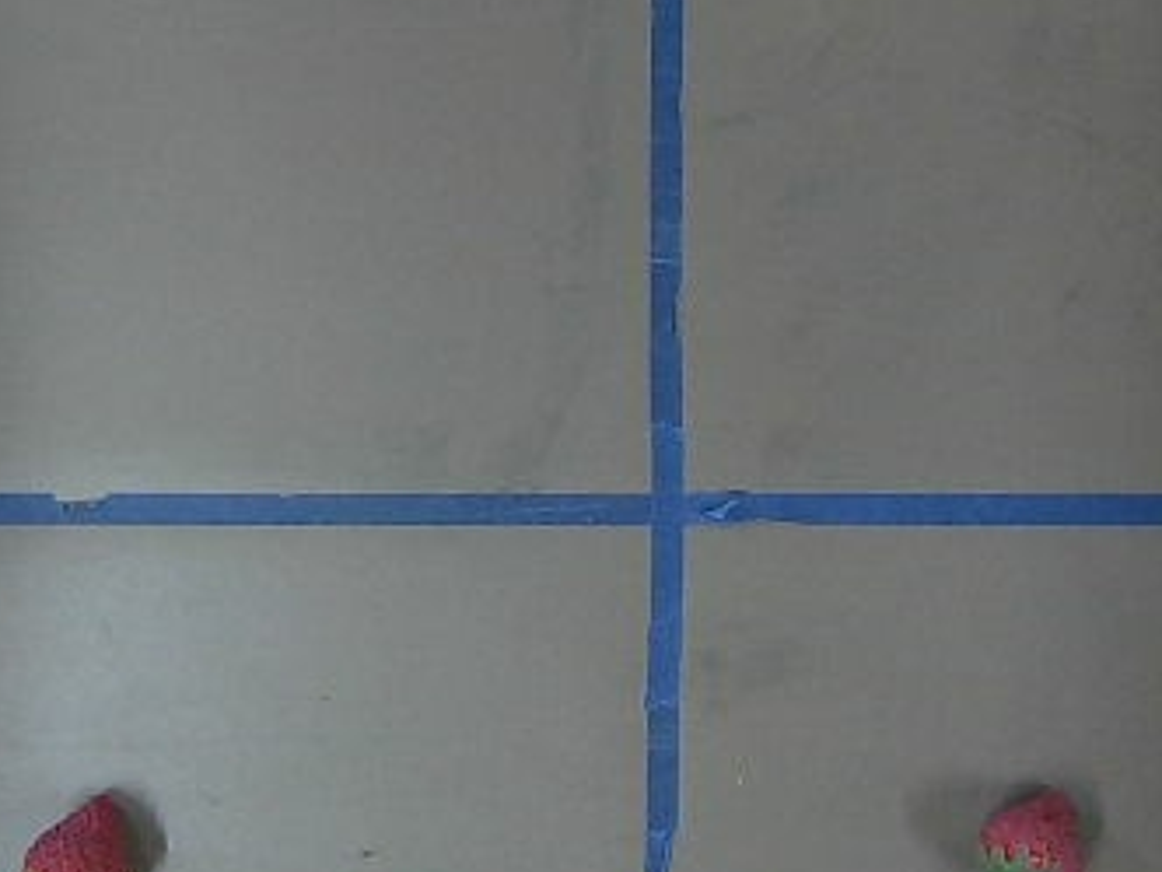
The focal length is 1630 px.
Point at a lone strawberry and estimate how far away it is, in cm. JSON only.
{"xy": [1034, 849], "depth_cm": 47.6}
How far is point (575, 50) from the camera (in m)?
0.491
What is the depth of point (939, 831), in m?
0.504
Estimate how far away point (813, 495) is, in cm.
49.8
